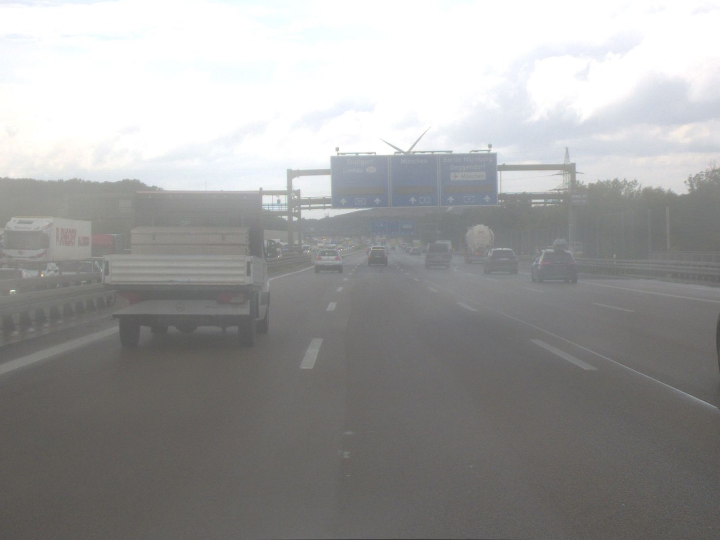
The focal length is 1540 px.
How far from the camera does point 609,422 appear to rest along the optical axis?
43.9 ft

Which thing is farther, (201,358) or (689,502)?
(201,358)

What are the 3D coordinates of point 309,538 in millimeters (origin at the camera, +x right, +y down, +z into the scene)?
(-255, 1360, 7875)

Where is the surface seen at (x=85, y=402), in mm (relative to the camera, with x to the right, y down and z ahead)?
(-2601, 1246, 14668)

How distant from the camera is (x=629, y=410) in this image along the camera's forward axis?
14.3m

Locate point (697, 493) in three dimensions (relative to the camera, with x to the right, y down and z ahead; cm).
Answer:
(207, 136, 942)

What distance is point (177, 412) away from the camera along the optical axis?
544 inches

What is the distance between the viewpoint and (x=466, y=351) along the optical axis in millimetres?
22020

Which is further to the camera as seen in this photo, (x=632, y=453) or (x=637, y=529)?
(x=632, y=453)

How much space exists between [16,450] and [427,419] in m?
3.82

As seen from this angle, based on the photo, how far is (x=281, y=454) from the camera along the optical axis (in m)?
11.1

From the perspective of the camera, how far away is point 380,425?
42.0 ft

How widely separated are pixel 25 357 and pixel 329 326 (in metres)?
8.12

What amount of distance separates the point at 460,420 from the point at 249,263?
7203mm

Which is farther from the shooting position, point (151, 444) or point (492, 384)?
point (492, 384)

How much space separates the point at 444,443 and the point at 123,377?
6.39 m

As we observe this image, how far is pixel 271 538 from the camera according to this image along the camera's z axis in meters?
8.01

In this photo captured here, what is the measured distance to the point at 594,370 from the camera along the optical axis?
1863cm

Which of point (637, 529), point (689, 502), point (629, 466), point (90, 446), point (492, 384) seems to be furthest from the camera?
point (492, 384)

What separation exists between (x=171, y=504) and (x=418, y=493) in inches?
58.2

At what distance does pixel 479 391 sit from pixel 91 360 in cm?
598

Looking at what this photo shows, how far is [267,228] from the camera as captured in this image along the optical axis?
22733 mm

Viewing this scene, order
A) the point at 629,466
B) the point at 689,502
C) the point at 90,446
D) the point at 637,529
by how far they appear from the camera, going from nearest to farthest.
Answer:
the point at 637,529 → the point at 689,502 → the point at 629,466 → the point at 90,446
